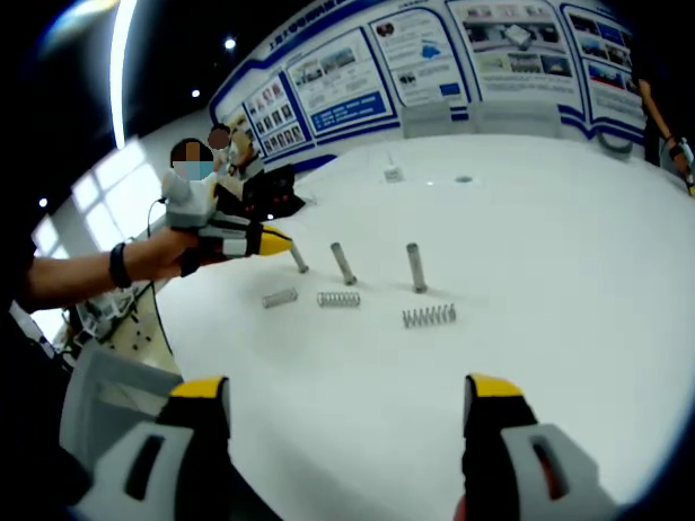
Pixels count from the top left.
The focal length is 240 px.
the spring @ (429, 316) z distance from camera (inches) = 8
the spot at (374, 298) camera depth (inches) = 10
farthest of the spot at (288, 330) and the spot at (205, 274) = spot at (205, 274)
depth to the spot at (334, 248) (inches) = 11
real distance the spot at (424, 296) to the spot at (205, 274) (inches) = 20
